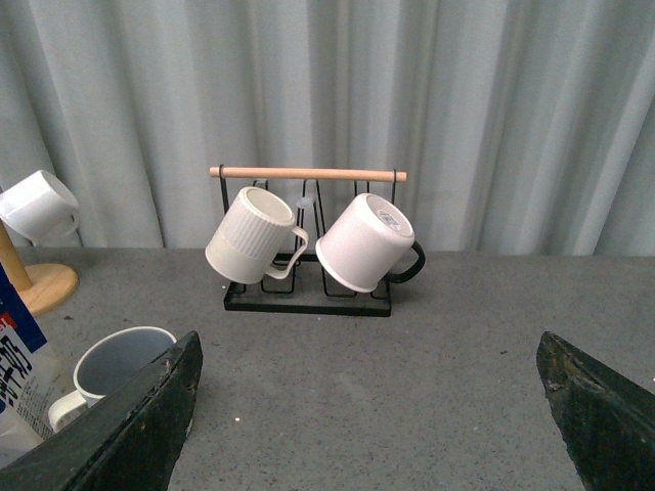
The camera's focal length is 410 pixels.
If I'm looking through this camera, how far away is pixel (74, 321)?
21.0 inches or so.
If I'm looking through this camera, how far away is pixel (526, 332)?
20.4 inches or so.
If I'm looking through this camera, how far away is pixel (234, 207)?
18.6 inches or so.
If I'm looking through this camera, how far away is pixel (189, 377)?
3.6 inches or so.
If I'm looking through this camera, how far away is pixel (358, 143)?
25.2 inches or so.
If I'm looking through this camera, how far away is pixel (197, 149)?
24.0 inches or so.
